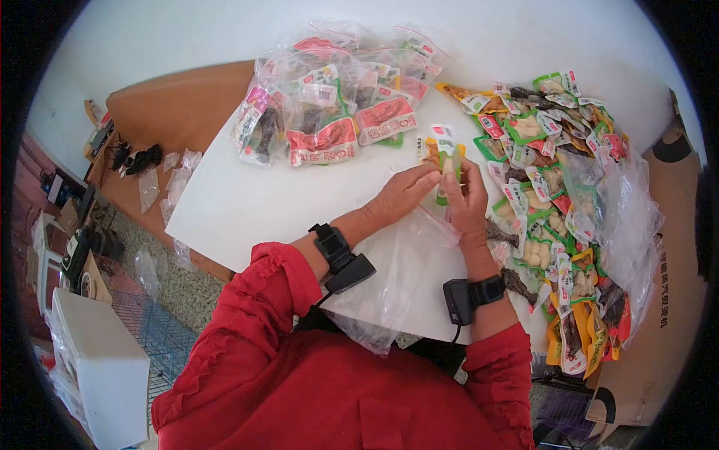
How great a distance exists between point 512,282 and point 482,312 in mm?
93

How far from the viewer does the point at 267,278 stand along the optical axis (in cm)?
26.8

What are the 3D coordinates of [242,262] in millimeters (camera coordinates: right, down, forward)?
(-198, 62, 339)

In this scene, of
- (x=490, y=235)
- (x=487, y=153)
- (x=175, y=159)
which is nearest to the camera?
(x=490, y=235)

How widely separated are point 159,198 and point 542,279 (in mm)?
1598

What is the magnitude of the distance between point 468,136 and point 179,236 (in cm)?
64.7

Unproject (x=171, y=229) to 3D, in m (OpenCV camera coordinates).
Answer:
(-0.400, 0.010, 0.358)

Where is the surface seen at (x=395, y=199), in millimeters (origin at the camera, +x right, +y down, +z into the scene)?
(44, -35, 311)

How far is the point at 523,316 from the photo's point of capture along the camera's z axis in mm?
317

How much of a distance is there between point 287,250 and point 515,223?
38.0cm

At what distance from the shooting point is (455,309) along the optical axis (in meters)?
0.298

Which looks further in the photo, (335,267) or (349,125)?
(349,125)

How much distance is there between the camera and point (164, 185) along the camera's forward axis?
889 millimetres

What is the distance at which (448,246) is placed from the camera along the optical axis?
1.195 ft

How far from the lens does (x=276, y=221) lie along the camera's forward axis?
360 mm

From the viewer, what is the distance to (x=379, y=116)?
0.417m

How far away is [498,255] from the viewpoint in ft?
1.115

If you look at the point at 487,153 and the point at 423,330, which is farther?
the point at 487,153

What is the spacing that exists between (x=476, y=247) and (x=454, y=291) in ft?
0.231

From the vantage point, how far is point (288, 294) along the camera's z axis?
0.932 ft

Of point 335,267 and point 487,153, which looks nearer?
point 335,267

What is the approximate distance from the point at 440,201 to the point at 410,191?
0.106 m

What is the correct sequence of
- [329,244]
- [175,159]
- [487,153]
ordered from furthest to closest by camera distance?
[175,159] → [487,153] → [329,244]
